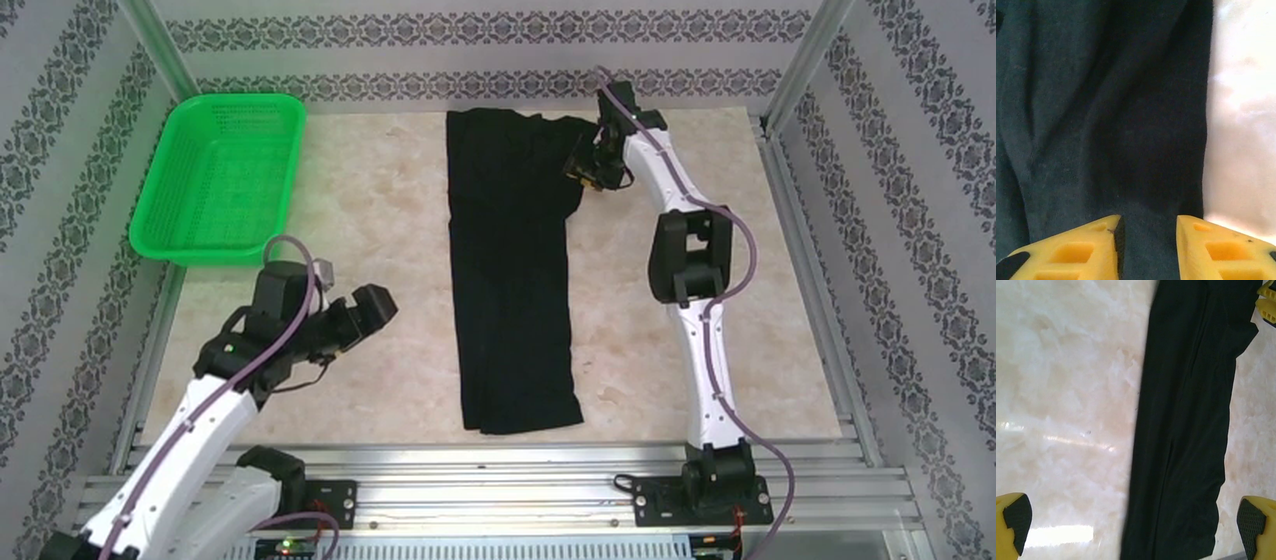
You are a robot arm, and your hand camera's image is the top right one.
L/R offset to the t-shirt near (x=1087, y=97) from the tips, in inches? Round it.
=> Looks like 1 in to the left.
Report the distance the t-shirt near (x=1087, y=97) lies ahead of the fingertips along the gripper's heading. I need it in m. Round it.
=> 0.02 m.
